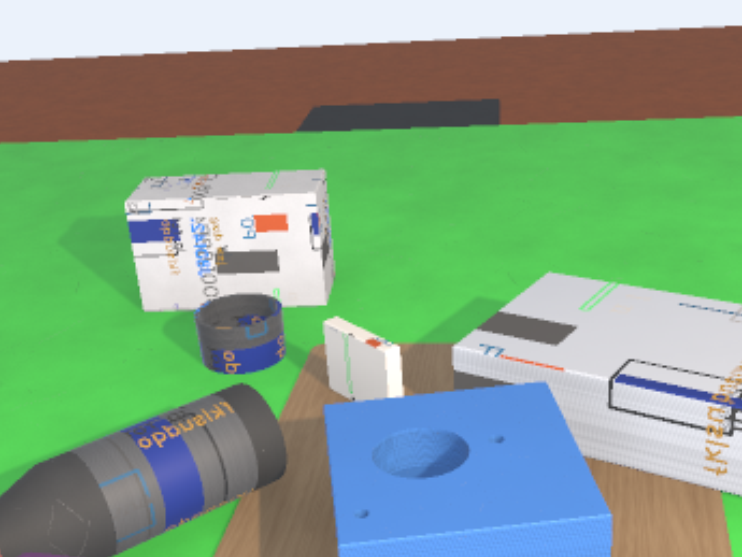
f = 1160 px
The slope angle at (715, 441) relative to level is 90 deg.
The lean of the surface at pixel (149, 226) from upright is 0 deg.
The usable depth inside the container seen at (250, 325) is 23 millimetres.
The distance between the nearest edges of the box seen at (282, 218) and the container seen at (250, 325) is 40 millimetres.
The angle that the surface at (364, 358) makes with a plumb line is 0 deg.
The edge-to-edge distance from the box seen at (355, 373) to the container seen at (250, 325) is 47 millimetres.
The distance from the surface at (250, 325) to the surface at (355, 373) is 75 millimetres.
